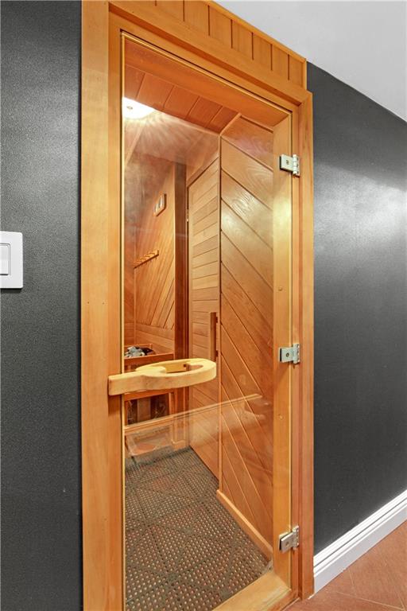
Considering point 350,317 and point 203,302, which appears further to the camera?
point 350,317

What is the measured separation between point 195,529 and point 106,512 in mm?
548

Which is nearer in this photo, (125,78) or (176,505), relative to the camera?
(125,78)

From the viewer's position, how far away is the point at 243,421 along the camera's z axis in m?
1.33

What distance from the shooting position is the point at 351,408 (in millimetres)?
1481

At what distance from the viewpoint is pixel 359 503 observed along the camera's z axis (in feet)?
4.94

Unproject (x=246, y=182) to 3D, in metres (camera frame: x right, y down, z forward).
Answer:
(0.19, -0.55, 1.32)

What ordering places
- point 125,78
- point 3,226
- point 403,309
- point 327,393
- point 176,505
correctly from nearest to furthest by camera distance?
point 3,226 < point 125,78 < point 176,505 < point 327,393 < point 403,309

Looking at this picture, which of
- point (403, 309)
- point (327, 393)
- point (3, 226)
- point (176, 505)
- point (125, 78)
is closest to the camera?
point (3, 226)

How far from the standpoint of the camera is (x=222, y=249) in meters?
1.26

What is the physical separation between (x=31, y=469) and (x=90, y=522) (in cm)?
23

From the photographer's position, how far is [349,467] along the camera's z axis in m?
1.47

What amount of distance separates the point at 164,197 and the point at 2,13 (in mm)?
609

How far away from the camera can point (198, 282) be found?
120 centimetres

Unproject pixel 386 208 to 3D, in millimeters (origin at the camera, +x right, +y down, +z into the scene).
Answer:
(1032, -548, 1655)

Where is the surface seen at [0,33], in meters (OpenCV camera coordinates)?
(-0.51, -0.68, 0.73)

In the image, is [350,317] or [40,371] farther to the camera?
[350,317]

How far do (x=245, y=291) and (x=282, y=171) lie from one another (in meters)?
0.54

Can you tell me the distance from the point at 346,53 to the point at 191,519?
2.08m

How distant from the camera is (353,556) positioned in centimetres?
144

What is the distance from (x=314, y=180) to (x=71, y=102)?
1.00 meters

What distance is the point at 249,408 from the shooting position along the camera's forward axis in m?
1.34

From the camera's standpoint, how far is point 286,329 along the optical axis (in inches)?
49.9
